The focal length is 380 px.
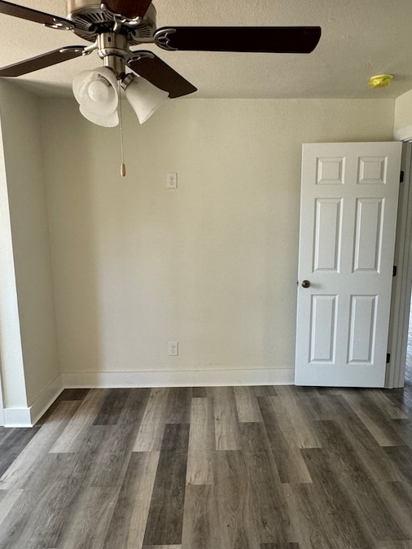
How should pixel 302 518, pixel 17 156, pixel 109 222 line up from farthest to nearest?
pixel 109 222
pixel 17 156
pixel 302 518

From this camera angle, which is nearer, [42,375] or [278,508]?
[278,508]

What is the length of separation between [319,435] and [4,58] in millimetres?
3051

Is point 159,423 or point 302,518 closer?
point 302,518

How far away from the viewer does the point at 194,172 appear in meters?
3.15

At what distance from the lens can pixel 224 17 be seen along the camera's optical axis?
178 cm

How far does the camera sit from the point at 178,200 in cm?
317

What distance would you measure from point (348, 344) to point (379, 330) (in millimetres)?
284

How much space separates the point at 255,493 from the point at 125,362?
5.71 ft

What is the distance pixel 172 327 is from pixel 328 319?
1.35 m

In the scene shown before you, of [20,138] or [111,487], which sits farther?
[20,138]

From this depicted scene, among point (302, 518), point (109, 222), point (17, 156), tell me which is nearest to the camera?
point (302, 518)

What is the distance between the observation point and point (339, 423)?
265 centimetres

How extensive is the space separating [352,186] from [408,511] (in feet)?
7.28

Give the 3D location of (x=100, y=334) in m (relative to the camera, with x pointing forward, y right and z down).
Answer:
(3.31, -0.93, 0.53)

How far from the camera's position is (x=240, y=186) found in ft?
10.3

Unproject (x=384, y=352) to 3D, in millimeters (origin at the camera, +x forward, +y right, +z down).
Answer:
(3119, 1521, 664)

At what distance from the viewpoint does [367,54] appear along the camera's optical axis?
218cm

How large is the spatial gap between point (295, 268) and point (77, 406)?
7.07 feet

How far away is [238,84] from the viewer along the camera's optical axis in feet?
8.77

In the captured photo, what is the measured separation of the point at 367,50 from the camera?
6.97 feet

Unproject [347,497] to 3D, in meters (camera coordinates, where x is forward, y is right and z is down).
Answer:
(1.92, 0.76, 1.20)

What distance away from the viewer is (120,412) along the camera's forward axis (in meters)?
2.91
